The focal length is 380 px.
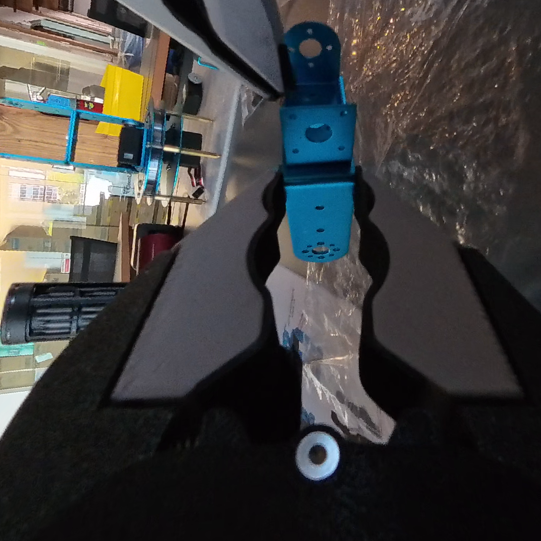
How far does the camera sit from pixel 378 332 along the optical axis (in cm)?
7.4

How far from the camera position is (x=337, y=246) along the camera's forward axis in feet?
0.521

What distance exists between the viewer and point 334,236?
0.153 m

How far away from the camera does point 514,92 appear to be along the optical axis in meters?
0.109

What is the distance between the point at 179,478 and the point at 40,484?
0.79 inches

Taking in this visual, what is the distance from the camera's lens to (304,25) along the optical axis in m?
0.118

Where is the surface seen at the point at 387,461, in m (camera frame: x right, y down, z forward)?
(0.016, 0.025, 0.054)

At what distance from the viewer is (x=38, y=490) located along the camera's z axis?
0.062 metres

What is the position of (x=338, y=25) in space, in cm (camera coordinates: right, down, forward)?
(4.3, -15.0, 20.9)

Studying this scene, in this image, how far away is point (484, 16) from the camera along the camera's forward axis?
0.117 metres

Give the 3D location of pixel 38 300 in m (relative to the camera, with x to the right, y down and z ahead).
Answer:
(-0.209, 0.021, 0.404)

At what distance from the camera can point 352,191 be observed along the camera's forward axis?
13.0 cm

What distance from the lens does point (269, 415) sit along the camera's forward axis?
23.4 cm
